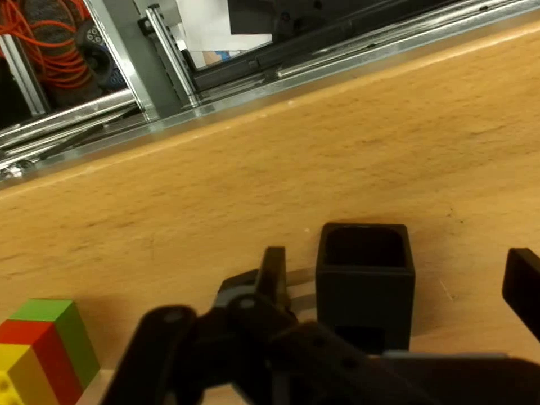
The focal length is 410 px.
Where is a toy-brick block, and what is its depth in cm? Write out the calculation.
Location: (33, 333)
Edge pixels: (5, 321), (79, 382)
Span in pixels = √((79 - 5)² + (382 - 321)²) = 96 px
Real span ≈ 6.0 cm
Distance = focal length · real span / span in pixels = 410 · 6.0 / 96 = 25.6 cm
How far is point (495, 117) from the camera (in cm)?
19.1
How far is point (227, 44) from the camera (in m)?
0.41
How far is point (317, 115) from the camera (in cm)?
19.8
